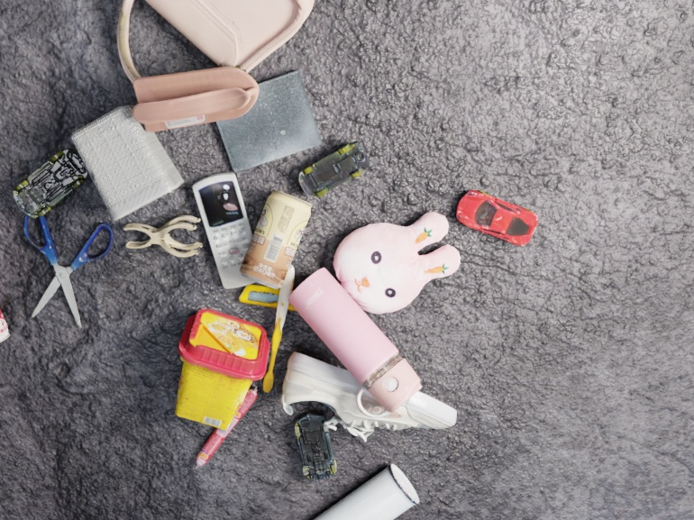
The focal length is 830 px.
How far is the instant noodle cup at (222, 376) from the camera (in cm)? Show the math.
Opposite edges: (235, 317), (203, 424)
True span parallel to the image plane: about 14.8 cm
Span in pixels = sqrt((235 - 203)^2 + (424 - 317)^2) = 112 px
Depth = focal length * true span / span in pixels = 830 * 14.8 / 112 = 109.7 cm
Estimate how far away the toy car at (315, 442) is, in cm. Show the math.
Opposite edges: (308, 413), (321, 478)
True span parallel to the image plane: about 9.5 cm
Span in pixels = sqrt((321 - 308)^2 + (478 - 413)^2) = 66 px
Depth = focal length * true span / span in pixels = 830 * 9.5 / 66 = 119.5 cm
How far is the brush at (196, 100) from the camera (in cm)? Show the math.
Opposite edges: (133, 108), (258, 92)
True span parallel to the image plane: about 14.5 cm
Span in pixels = sqrt((258 - 133)^2 + (108 - 92)^2) = 126 px
Depth = focal length * true span / span in pixels = 830 * 14.5 / 126 = 95.5 cm
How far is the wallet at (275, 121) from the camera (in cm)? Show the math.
Opposite edges: (220, 136), (311, 106)
True span parallel to the image plane: about 11.9 cm
Span in pixels = sqrt((311 - 220)^2 + (136 - 106)^2) = 96 px
Depth = focal length * true span / span in pixels = 830 * 11.9 / 96 = 102.9 cm
